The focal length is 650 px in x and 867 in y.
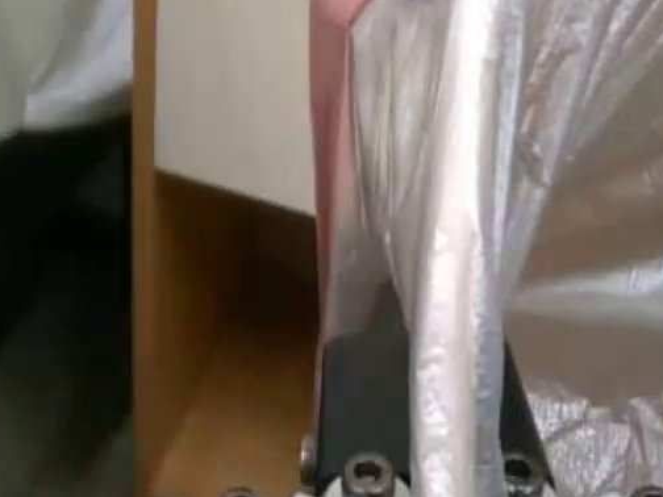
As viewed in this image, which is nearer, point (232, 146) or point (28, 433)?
point (232, 146)

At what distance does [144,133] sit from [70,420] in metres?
0.334

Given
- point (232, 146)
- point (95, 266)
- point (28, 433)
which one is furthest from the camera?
point (95, 266)

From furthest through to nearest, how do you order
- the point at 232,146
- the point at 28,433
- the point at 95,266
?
the point at 95,266 → the point at 28,433 → the point at 232,146

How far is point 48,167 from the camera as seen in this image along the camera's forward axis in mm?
469

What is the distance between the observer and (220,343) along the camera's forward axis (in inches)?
24.66

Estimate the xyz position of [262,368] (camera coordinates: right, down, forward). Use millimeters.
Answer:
(-67, 88, 621)

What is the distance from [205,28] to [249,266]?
358mm

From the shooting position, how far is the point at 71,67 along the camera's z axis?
40.6 centimetres

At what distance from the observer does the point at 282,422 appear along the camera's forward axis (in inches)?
22.66

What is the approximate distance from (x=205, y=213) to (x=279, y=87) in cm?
19.0

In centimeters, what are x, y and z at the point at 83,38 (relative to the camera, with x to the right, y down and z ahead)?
(-15.1, -9.6, 40.1)

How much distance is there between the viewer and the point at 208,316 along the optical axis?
0.571 meters

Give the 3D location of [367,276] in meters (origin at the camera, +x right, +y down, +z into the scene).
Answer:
(0.008, 0.005, 0.149)

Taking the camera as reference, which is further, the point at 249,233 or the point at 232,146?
the point at 249,233

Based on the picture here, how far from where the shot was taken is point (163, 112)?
1.240ft

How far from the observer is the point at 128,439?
0.624 meters

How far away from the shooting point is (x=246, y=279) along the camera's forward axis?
686mm

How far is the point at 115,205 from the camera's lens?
806 millimetres

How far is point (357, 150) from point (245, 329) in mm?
521

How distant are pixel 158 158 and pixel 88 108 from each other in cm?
6.6

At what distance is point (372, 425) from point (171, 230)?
350mm
